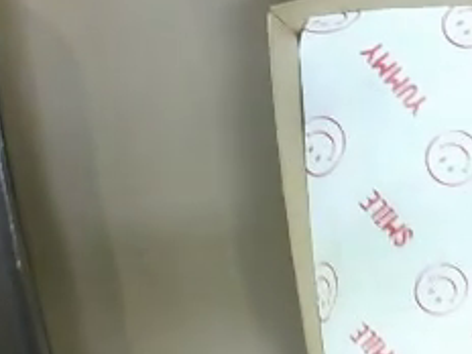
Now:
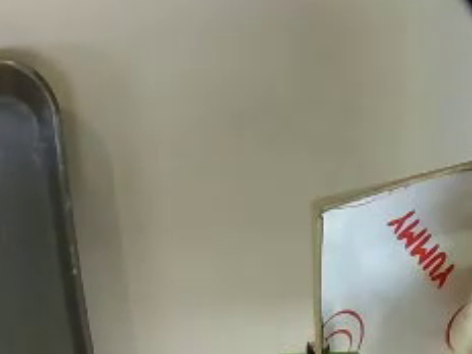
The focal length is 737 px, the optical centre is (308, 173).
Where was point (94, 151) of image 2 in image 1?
[50, 61]
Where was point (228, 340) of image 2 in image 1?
out of view
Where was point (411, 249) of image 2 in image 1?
moved
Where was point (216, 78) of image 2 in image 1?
out of view
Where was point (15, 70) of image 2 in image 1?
out of view
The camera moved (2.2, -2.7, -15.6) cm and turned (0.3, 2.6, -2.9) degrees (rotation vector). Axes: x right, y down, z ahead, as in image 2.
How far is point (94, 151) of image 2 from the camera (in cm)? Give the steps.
In image 1: (50, 61)
Lens distortion: too large to triangulate
Depth by eye: about 37.1 cm
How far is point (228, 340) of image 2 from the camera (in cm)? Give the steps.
In image 1: out of view, so can't triangulate
Depth by eye: about 39.6 cm
